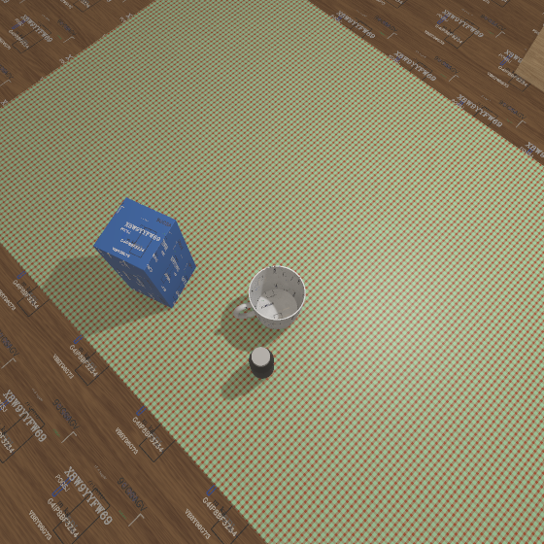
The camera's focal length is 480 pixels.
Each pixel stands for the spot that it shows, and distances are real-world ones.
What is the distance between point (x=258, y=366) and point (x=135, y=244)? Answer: 27.4 cm
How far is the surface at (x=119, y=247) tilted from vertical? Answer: 90 degrees
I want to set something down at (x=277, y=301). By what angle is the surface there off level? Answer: 0 degrees
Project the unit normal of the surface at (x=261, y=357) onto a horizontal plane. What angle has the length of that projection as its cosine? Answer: 90 degrees
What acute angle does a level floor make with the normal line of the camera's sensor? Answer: 70 degrees
